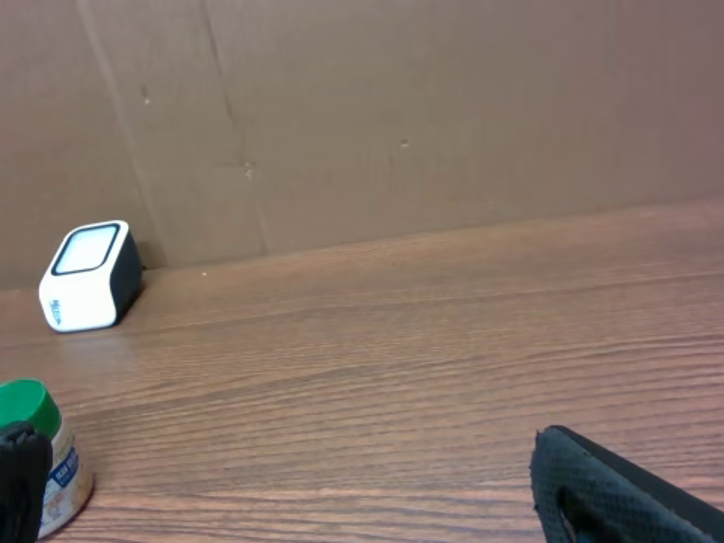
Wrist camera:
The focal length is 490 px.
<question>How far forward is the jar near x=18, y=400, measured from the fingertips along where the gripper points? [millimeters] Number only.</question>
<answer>175</answer>
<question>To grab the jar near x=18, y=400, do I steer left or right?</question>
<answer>left</answer>
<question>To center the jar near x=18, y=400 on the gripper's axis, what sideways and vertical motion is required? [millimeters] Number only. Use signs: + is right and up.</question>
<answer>-182, -134</answer>
